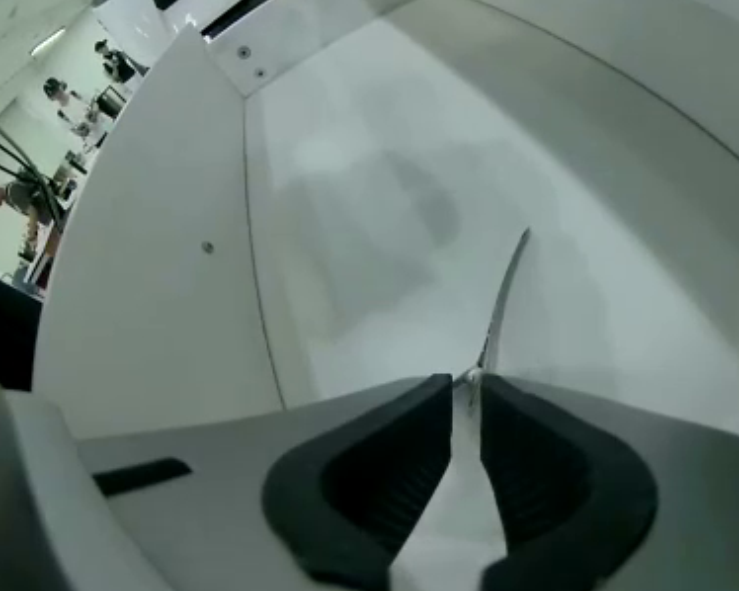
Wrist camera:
Query: Measure how far the spot at (x=364, y=157) and the spot at (x=398, y=194) are from each other. In cm, please.
Result: 4.7
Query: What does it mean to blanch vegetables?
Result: Boil them briefly, then cool them in ice water.
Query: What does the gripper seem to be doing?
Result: It seems to be picking up or holding a thin, pointed metal object over a white surface.
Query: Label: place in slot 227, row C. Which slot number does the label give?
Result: Slot 227.
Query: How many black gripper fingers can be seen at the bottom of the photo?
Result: There are two black gripper fingers.
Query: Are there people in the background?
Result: Yes, at the upper left.
